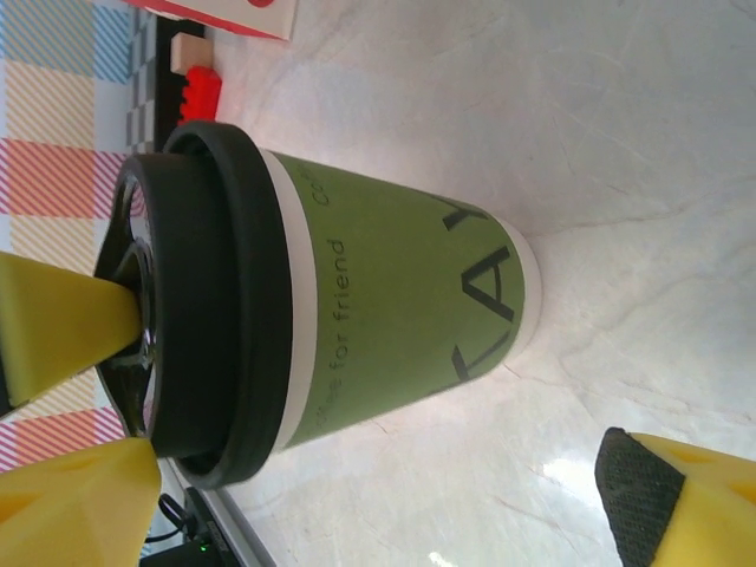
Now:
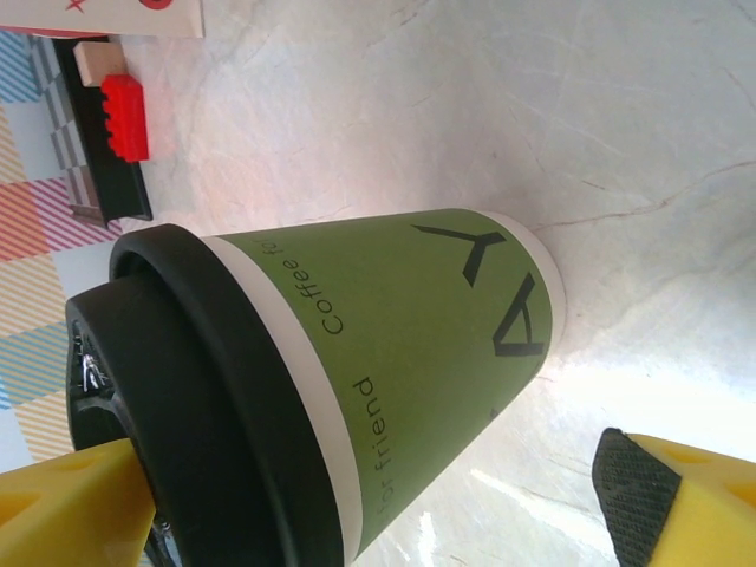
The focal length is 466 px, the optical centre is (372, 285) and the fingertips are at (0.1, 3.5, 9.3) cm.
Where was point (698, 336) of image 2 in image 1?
[695, 342]
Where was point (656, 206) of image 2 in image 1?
[673, 212]
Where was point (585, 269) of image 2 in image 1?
[596, 271]
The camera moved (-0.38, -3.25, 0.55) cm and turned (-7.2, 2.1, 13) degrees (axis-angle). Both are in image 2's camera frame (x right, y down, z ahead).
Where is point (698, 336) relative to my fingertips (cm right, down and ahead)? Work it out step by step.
Same point in image 1: (695, 342)
Lens distortion: small
Without the rotation = (695, 342) rotated by (7.2, -2.1, -13) degrees = (669, 213)
Shift in y = 213 - 336 = -123 px
Pixels from centre = 213 - 285 = -72 px
Depth = (focal length * move down - pixels from centre * move ahead) / shift = (466 * (-3.25) - (-72) * 0.55) / (-123) = (-1514.5 - (-39.6)) / (-123) = -1474.9 / (-123) = 12.0 cm
Right of the camera = (x - centre x) * depth / focal length = (698 - 372) * 12.0 / 466 = 8.4 cm
Down from the camera = (y - centre y) * depth / focal length = (336 - 285) * 12.0 / 466 = 1.3 cm
From the fingertips = (right, down, depth) - fingertips = (8.4, 1.3, 12.0) - (0.1, 3.5, 9.3) = (8.3, -2.2, 2.7) cm
Between the fingers? no
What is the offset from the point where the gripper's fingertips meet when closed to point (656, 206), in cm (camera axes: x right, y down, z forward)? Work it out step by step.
Same point in image 1: (673, 212)
Lens distortion: small
Without the rotation = (673, 212) rotated by (7.2, -2.1, -13) degrees = (629, 87)
Shift in y = 87 - 206 = -119 px
Pixels from centre = 87 - 285 = -198 px
Depth = (focal length * move down - pixels from centre * move ahead) / shift = (466 * (-3.25) - (-198) * 0.55) / (-119) = (-1514.5 - (-108.9)) / (-119) = -1405.6 / (-119) = 11.8 cm
Right of the camera = (x - centre x) * depth / focal length = (656 - 372) * 11.8 / 466 = 7.2 cm
Down from the camera = (y - centre y) * depth / focal length = (206 - 285) * 11.8 / 466 = -2.0 cm
From the fingertips = (right, down, depth) - fingertips = (7.2, -2.0, 11.8) - (0.1, 3.5, 9.3) = (7.1, -5.5, 2.5) cm
Between the fingers? no
